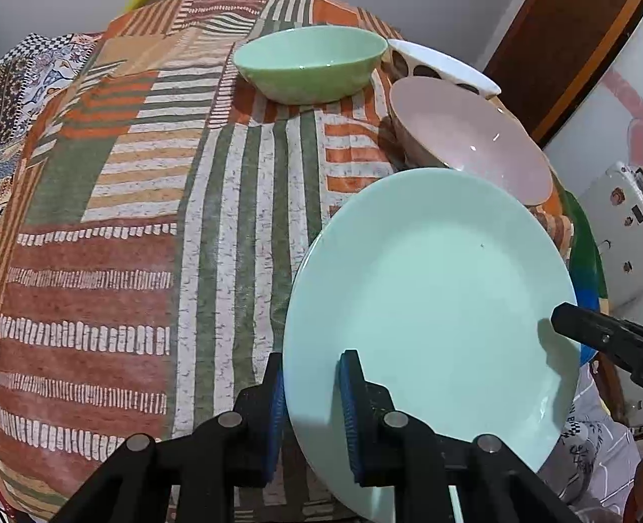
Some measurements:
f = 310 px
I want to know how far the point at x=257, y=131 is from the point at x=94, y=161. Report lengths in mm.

About 147 mm

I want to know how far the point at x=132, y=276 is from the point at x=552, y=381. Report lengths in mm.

About 270 mm

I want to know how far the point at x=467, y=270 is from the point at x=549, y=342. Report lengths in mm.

About 76 mm

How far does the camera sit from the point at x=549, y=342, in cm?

About 14.7 cm

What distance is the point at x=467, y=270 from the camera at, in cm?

About 15.4 cm

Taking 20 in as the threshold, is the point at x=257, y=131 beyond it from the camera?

No

